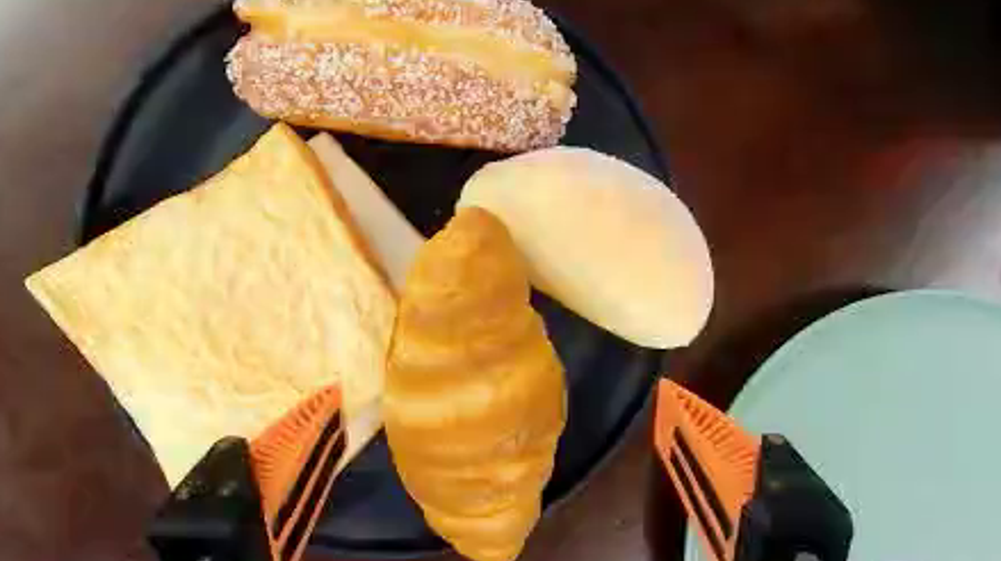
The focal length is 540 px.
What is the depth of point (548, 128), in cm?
22.1
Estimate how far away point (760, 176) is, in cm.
27.8
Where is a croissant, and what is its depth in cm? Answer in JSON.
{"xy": [475, 402], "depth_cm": 18.1}
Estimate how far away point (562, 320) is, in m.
0.257
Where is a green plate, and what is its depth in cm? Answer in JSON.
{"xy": [913, 514], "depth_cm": 27.8}
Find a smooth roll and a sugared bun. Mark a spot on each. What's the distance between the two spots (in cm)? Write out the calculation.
Smooth roll: pixel (605, 240), depth ≈ 20.6 cm
Sugared bun: pixel (322, 83), depth ≈ 19.5 cm
Gap across the image ≈ 11.8 cm
Depth gap = 20.6 − 19.5 = 1.1 cm
Distance = √(gap across the image² + depth gap²) = √(11.8² + 1.1²) = 11.9 cm
